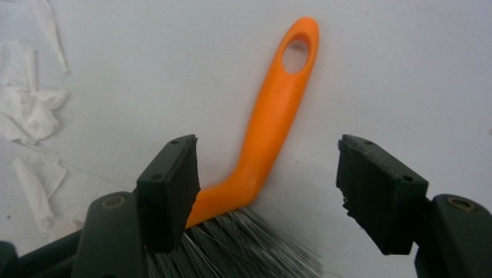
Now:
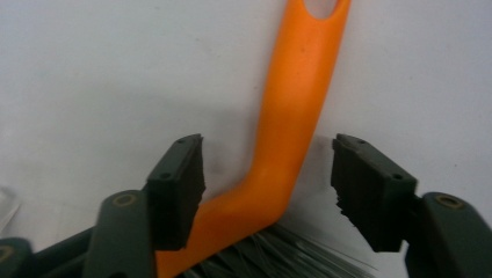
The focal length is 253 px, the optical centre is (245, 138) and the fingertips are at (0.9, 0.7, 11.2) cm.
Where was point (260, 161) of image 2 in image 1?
[243, 163]
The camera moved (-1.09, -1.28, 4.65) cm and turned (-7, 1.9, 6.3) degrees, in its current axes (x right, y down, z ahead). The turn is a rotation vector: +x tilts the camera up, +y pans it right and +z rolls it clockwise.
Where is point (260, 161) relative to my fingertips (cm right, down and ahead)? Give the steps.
Same point in image 1: (243, 163)
Lens distortion: small
Corrected for the turn = (243, 163) rotated by (7, -1.9, -6.3) degrees = (236, 133)
Parallax in y = 133 − 161 = -28 px
Pixels from centre = 133 − 138 = -5 px
Depth = (focal length × move down − pixels from centre × move ahead) / parallax = (253 × (-1.28) − (-5) × 4.65) / (-28) = (-323.84 − (-23.25)) / (-28) = -300.59 / (-28) = 10.7 cm
Right of the camera = (x − centre x) × depth / focal length = (260 − 245) × 10.7 / 253 = 0.6 cm
Down from the camera = (y − centre y) × depth / focal length = (161 − 138) × 10.7 / 253 = 1.0 cm
From the fingertips = (right, down, depth) − fingertips = (0.6, 1.0, 10.7) − (0.9, 0.7, 11.2) = (-0.3, 0.3, -0.5) cm
Would closing now pinch that exact spot? yes
